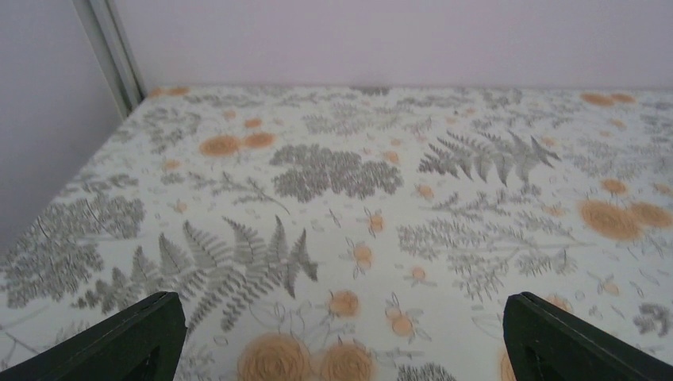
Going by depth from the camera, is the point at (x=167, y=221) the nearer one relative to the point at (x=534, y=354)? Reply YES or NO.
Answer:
NO
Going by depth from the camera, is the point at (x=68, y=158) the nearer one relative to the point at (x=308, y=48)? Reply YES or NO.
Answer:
YES
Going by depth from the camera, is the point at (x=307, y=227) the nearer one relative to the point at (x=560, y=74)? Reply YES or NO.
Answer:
YES
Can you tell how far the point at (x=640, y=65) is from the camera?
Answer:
It's about 47.5 cm away.
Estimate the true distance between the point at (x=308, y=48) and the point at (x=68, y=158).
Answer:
About 30.4 cm.
